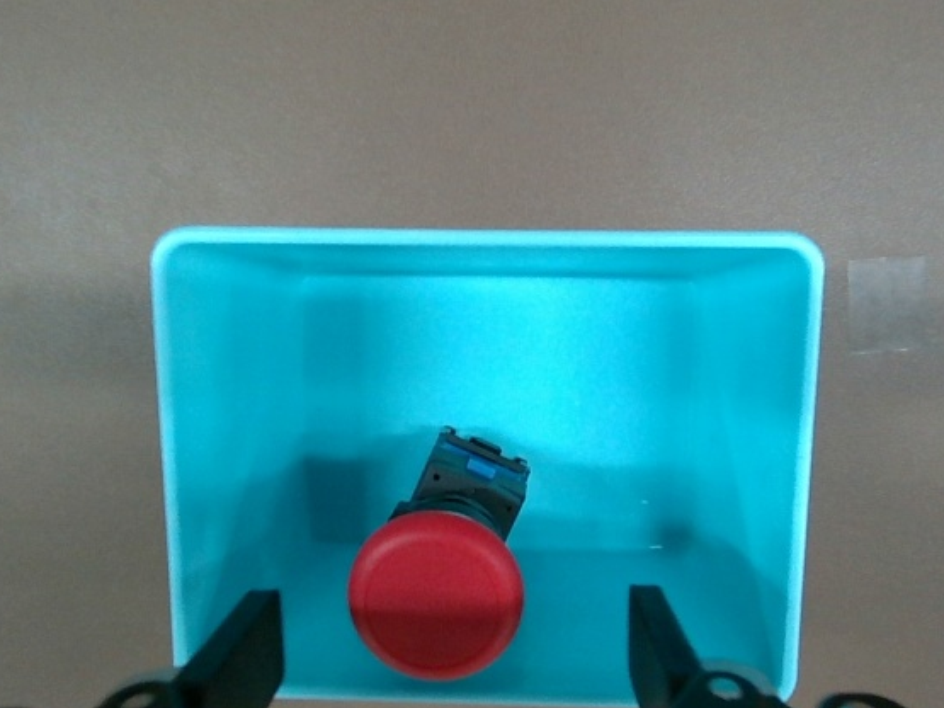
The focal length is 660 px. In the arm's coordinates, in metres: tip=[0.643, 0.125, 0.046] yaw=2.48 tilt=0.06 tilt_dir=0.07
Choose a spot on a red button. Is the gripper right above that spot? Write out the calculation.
Red button: pixel (436, 594)
Where the gripper would land: (457, 609)
Error right in the picture: about -0.002 m
Error up in the picture: about 0.016 m
Picture right, in the arm's axes = (cos(yaw), sin(yaw)) = (cos(2.48), sin(2.48)) = (-0.789, 0.614)
Picture up, in the arm's axes = (-sin(yaw), cos(yaw)) = (-0.614, -0.789)
Move = error right * picture right + error up * picture up = -0.002 * (-0.789, 0.614) + 0.016 * (-0.614, -0.789) = (-0.008, -0.014) m
Target = tip + move = (0.643, 0.125) + (-0.008, -0.014) = (0.635, 0.111) m
Length of the move = sqrt((-0.008)^2 + (-0.014)^2) = 0.016 m
Lined up (within 0.02 m)? 0.016 < 0.02, so yes
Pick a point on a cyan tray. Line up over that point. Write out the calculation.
Cyan tray: pixel (221, 387)
Where the gripper would land: (457, 609)
Error right in the picture: about -0.058 m
Error up in the picture: about 0.056 m
Picture right, in the arm's axes = (cos(yaw), sin(yaw)) = (cos(2.48), sin(2.48)) = (-0.789, 0.614)
Picture up, in the arm's axes = (-sin(yaw), cos(yaw)) = (-0.614, -0.789)
Move = error right * picture right + error up * picture up = -0.058 * (-0.789, 0.614) + 0.056 * (-0.614, -0.789) = (0.011, -0.080) m
Target = tip + move = (0.643, 0.125) + (0.011, -0.080) = (0.654, 0.045) m
Length of the move = sqrt(0.011^2 + (-0.080)^2) = 0.081 m
Lined up before moving (within 0.02 m)? 0.081 >= 0.02, so no
